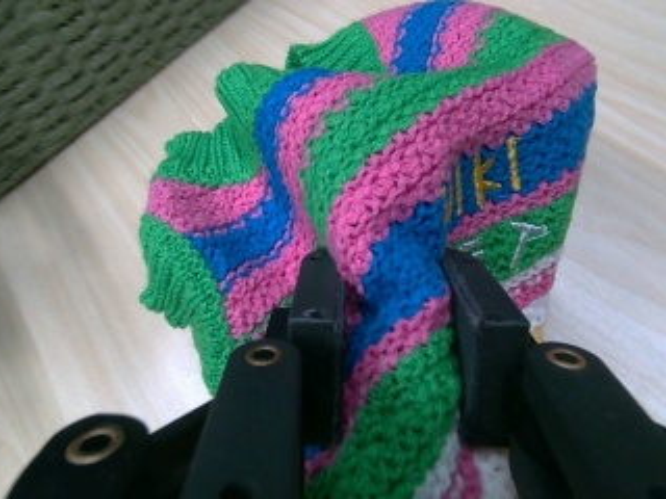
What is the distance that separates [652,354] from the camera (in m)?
0.174

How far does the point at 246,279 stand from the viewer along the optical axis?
0.429 feet

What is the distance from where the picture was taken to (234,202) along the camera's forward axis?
15.1 cm

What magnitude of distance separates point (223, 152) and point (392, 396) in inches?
4.65

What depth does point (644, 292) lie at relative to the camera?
18.4 cm

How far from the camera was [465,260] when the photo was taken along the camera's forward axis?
3.58 inches

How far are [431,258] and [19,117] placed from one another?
0.319m

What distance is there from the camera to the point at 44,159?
12.78 inches

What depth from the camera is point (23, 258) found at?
29.7 cm

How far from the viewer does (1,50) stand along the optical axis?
269 millimetres

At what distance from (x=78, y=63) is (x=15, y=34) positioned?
1.40 inches

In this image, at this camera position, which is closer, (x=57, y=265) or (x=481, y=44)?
(x=481, y=44)

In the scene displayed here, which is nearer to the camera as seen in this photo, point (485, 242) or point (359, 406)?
point (359, 406)

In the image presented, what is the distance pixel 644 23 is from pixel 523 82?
0.203 meters

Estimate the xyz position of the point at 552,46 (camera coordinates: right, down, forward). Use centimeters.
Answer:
(5.5, -5.1, 11.1)

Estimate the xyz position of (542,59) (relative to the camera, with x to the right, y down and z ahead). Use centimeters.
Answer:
(4.9, -4.4, 10.4)

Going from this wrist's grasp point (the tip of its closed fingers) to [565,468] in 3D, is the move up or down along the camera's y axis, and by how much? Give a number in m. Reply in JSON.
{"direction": "down", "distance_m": 0.018}

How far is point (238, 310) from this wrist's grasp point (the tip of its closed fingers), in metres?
0.042

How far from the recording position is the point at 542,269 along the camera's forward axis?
117mm

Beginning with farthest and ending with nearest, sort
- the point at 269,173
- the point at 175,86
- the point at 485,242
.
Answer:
1. the point at 175,86
2. the point at 269,173
3. the point at 485,242

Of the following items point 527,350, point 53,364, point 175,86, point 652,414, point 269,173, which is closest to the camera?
point 527,350

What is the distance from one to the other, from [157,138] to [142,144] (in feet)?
0.037

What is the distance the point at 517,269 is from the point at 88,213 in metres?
0.277

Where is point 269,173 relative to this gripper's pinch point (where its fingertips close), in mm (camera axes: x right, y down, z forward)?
(-30, -29, 22)

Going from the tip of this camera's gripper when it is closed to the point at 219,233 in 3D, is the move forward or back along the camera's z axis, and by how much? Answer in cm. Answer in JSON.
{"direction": "forward", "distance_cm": 3.1}

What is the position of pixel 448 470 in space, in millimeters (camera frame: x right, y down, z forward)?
(19, 37, 74)
